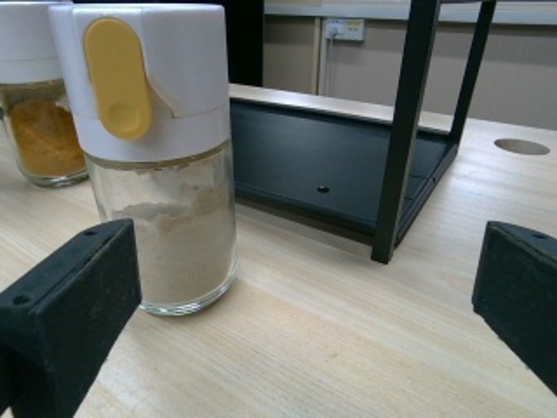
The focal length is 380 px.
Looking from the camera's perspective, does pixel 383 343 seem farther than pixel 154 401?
Yes

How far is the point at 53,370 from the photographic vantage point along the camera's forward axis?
0.06m

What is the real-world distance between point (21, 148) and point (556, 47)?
4.645 ft

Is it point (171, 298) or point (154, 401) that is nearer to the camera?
point (154, 401)

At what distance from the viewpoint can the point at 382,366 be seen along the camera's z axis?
183 millimetres

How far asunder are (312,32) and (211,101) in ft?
5.37

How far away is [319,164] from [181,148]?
8.57 inches

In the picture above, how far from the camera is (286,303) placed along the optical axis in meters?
0.22

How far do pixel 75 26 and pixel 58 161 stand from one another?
0.23 m

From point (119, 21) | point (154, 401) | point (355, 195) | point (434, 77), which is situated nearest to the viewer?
point (119, 21)

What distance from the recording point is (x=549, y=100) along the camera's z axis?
48.11 inches

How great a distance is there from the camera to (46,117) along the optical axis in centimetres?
31.3

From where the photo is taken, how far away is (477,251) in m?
0.27

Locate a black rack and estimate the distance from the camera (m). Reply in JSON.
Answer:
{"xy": [354, 166], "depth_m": 0.360}

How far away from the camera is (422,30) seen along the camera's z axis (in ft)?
0.58

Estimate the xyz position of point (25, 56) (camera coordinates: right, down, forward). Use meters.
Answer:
(-0.197, -0.119, 0.288)

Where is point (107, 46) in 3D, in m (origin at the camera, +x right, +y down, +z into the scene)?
(-0.060, -0.057, 0.131)

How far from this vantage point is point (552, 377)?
0.246 feet
